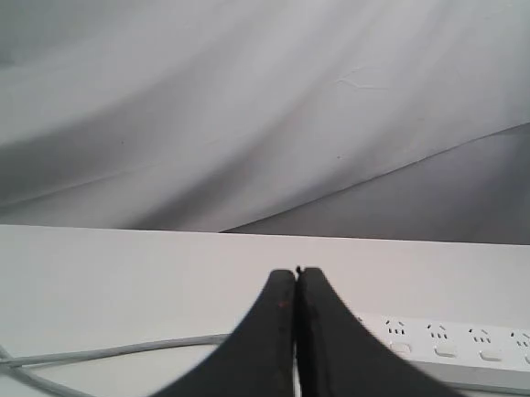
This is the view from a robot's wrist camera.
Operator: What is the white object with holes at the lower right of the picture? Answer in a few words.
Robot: A white power strip
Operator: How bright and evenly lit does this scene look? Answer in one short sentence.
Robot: The white tabletop is brightly and fairly evenly lit, while the background behind it is greyer and dimmer.
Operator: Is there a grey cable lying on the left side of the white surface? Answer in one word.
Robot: Yes
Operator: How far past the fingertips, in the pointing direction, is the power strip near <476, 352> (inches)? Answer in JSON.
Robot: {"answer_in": 9.7}
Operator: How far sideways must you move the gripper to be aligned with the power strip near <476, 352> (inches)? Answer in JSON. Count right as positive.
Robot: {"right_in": 6.8}
